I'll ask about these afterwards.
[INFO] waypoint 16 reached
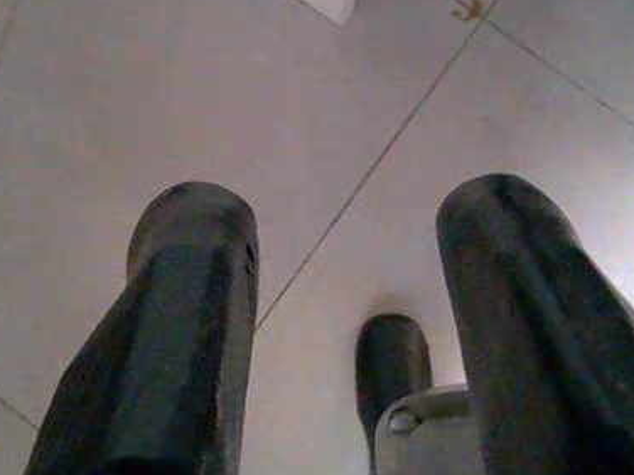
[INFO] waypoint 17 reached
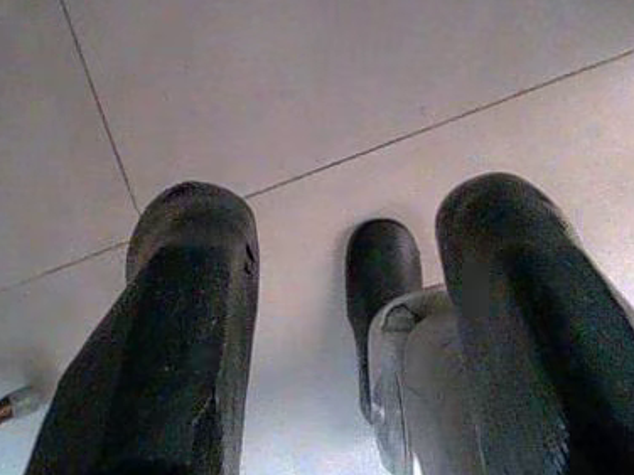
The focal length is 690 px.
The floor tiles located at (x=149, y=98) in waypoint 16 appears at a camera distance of 63.6 centimetres.
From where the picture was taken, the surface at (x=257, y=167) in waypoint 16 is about 63.1 centimetres away.
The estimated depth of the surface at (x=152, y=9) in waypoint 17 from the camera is 62.8 centimetres.
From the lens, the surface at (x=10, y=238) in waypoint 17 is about 64.2 centimetres away.
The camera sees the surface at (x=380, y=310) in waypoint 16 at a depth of 63.5 centimetres.
